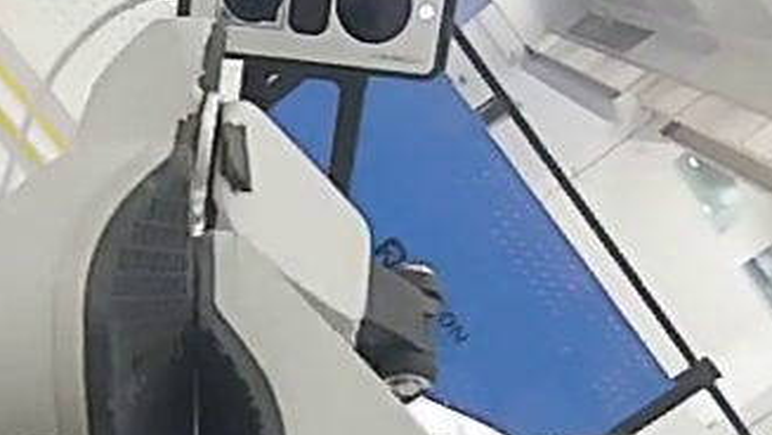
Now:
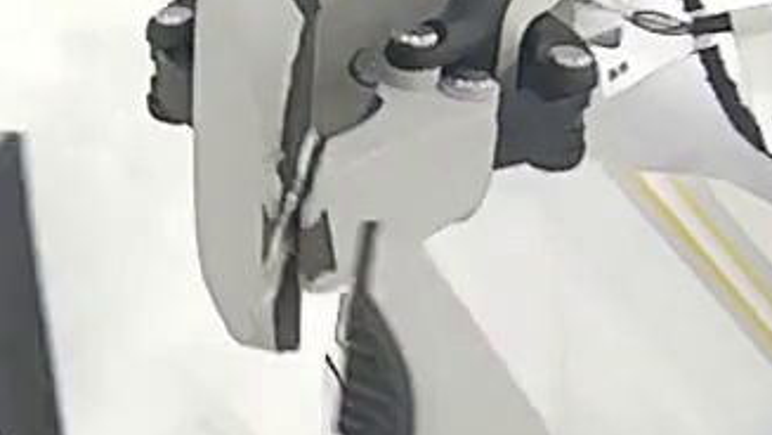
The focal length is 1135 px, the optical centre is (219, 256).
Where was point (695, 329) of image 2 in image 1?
out of view
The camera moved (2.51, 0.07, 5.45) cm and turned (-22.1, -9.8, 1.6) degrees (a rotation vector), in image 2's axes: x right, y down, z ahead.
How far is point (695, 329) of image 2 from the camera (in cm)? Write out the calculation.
Match in image 1: out of view, so can't triangulate
Depth by eye ≈ 342.4 cm
